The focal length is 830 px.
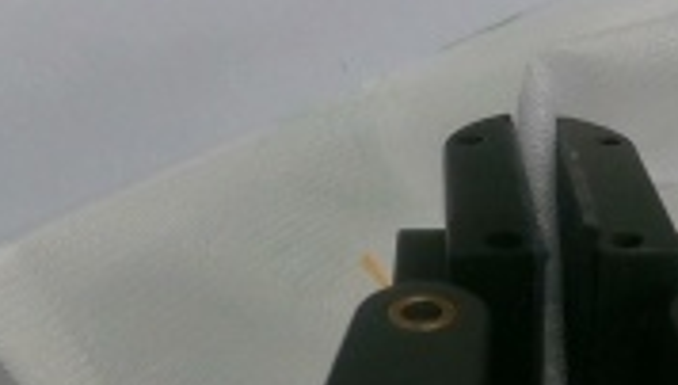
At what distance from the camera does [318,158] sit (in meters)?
0.167

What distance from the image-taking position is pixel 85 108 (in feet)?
0.561

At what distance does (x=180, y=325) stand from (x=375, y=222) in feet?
0.131

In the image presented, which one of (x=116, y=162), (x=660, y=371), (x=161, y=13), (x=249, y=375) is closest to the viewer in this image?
(x=660, y=371)

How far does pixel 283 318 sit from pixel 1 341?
45 millimetres

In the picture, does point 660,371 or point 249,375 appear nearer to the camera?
point 660,371

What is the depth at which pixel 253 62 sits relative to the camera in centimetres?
17.8

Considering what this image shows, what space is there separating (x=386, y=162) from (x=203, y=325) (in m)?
0.048

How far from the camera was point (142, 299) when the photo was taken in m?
0.151

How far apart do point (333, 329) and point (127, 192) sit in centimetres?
4.7

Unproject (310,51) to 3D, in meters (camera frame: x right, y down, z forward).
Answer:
(-0.005, -0.030, 0.181)

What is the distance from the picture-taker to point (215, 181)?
163mm

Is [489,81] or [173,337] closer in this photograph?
[173,337]

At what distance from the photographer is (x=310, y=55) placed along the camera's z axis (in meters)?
0.180

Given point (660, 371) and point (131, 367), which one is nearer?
point (660, 371)

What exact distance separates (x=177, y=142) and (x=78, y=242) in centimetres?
2.7

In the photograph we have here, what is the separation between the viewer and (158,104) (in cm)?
17.2

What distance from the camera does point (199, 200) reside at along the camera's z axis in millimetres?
161

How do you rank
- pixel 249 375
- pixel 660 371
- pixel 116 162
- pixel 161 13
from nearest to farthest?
pixel 660 371
pixel 249 375
pixel 116 162
pixel 161 13

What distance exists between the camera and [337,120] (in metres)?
0.171

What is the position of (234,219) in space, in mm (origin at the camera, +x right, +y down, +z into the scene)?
(-19, 5, 159)

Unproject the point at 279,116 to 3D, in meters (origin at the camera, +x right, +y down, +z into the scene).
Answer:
(-0.011, -0.015, 0.171)

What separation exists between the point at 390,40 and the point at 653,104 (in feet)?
0.196
